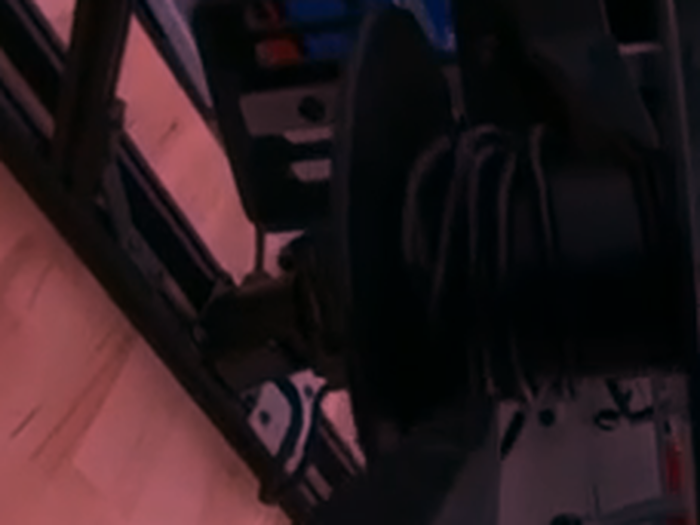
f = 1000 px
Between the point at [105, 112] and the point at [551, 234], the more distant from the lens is the point at [105, 112].
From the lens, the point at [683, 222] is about 0.131 metres away.
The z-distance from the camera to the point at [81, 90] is 0.510 metres.
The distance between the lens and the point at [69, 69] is 0.507 metres.
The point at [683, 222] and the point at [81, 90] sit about 0.422 metres from each other.
